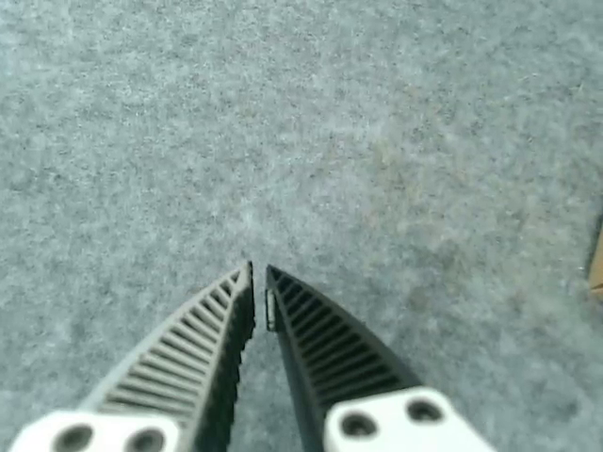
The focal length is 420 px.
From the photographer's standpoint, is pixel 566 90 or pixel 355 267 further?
pixel 566 90

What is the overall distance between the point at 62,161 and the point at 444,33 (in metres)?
0.211

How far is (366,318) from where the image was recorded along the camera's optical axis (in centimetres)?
16.9

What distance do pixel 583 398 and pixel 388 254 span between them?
94 mm

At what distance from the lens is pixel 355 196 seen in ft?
0.629

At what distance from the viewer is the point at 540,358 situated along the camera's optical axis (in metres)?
0.171

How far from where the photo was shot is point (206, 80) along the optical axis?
0.209 metres

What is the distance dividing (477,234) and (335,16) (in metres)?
0.143

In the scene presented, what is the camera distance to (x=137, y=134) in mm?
191

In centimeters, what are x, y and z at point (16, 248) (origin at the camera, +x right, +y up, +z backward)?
(-10.8, -0.8, -16.3)

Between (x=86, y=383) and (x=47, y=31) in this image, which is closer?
(x=86, y=383)

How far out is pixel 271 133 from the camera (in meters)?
0.200

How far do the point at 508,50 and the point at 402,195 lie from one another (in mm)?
125

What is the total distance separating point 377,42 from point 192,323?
0.195 m

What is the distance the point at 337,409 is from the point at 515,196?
0.552 feet

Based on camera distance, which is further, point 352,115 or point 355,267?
point 352,115

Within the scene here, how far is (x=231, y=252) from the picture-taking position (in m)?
0.173

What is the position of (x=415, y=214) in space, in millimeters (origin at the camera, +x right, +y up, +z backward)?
(52, 6, -192)

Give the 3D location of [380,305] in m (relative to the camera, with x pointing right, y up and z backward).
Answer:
(0.032, -0.031, -0.172)

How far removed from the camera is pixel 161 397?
0.268ft

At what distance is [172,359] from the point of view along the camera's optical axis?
91mm

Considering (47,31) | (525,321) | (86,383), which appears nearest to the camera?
(86,383)

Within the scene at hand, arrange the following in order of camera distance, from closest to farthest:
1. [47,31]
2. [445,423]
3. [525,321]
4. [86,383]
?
[445,423]
[86,383]
[525,321]
[47,31]
